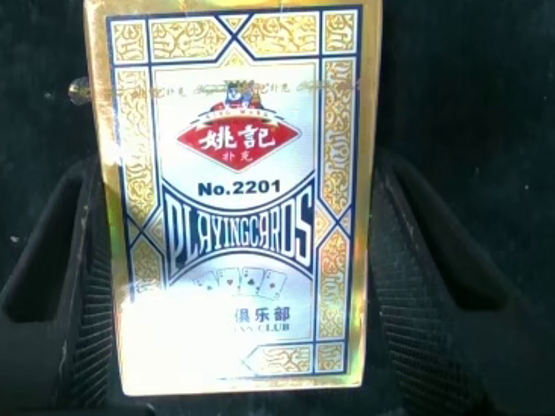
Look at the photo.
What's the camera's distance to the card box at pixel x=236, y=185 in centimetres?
About 11.1 centimeters.
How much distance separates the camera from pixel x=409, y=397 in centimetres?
About 10.3 centimeters from the camera.
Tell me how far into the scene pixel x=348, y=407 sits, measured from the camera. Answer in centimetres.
15.1 centimeters.
